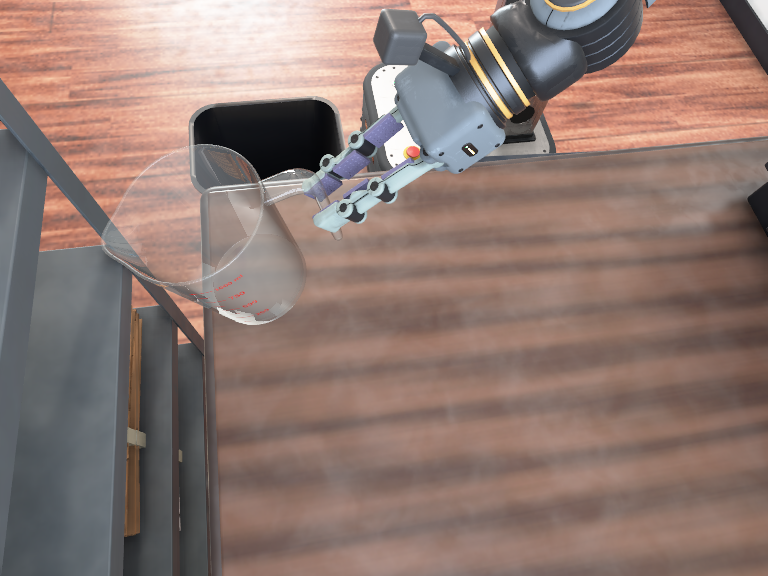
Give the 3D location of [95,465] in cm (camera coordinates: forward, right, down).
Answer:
(48.0, -27.6, 17.0)

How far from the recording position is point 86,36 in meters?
1.64

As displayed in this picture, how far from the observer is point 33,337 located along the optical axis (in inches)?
20.71

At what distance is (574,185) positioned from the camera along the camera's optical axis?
2.080 feet

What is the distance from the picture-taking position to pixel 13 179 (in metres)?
0.39

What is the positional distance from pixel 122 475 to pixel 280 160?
89.6cm

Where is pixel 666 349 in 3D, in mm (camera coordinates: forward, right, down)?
(550, 310, 67)

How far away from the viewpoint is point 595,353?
1.778 feet

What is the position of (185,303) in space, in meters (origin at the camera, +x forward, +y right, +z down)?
(1.290, -0.511, 0.040)

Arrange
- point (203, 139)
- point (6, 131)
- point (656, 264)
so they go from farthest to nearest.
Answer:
point (203, 139)
point (656, 264)
point (6, 131)

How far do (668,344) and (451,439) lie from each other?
269 mm

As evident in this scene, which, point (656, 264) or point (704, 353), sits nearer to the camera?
point (704, 353)

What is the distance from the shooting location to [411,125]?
0.37 metres

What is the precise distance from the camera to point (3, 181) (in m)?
0.38

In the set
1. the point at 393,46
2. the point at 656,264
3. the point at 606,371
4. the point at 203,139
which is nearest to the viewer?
the point at 393,46

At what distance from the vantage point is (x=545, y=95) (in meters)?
0.34

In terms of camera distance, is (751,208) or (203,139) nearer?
(751,208)

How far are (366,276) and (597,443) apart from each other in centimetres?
29.3

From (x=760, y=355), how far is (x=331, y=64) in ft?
4.96

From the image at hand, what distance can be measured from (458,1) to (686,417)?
1796 millimetres

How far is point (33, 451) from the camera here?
1.578ft

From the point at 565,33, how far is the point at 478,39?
0.184 ft

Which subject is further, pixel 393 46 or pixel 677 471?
pixel 677 471
